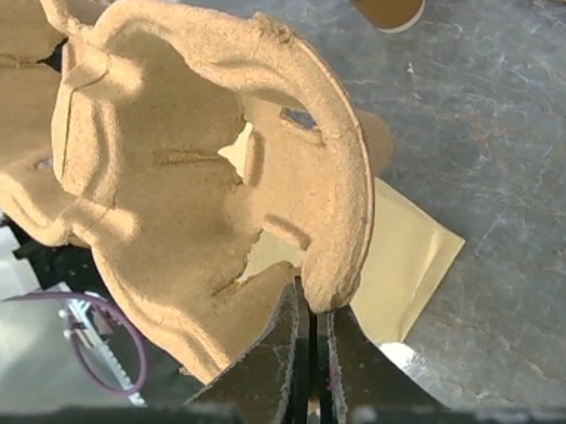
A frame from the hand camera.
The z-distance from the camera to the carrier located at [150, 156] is 0.181 metres.
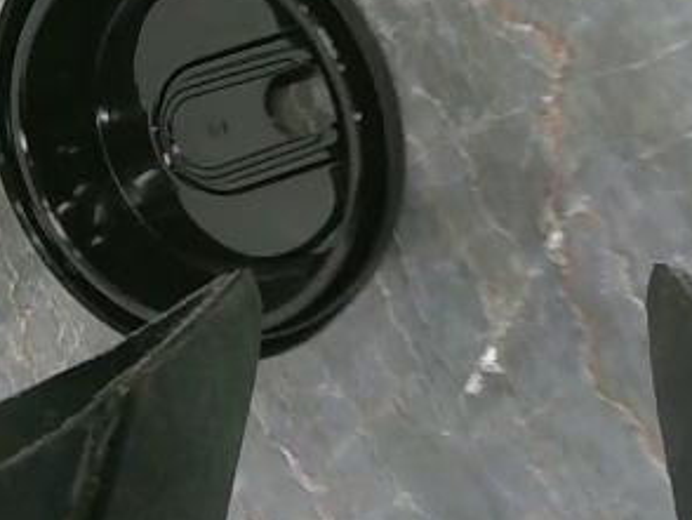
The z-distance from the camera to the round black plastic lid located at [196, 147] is 0.197 metres.
